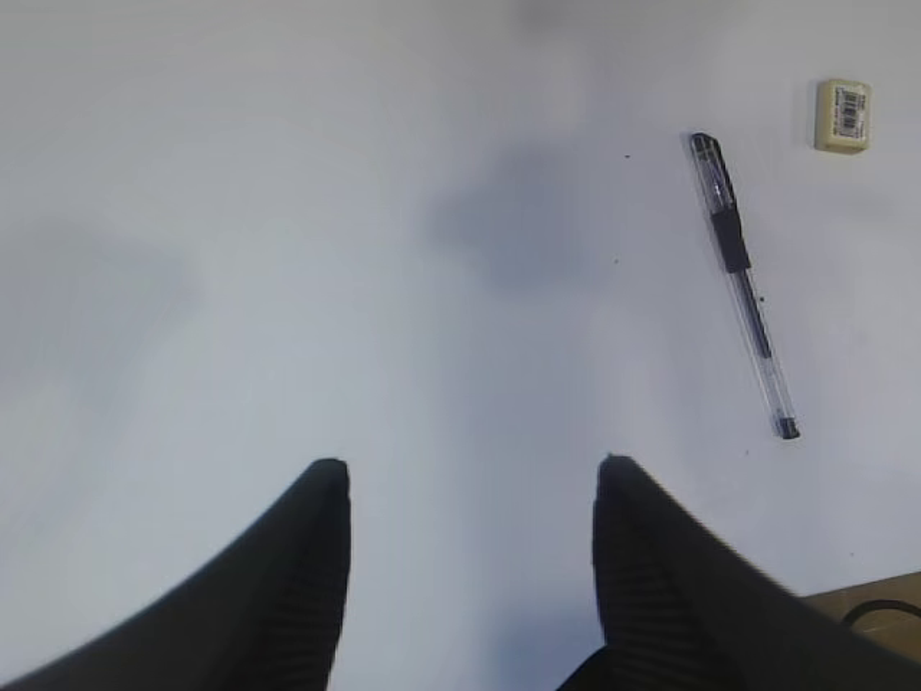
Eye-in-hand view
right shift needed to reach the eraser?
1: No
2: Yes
2: Yes
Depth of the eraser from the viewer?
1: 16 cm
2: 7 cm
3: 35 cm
3: 35 cm
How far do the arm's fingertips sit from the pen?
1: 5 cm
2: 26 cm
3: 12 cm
2: 26 cm
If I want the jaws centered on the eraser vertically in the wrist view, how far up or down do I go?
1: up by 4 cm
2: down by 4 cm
1: up by 4 cm
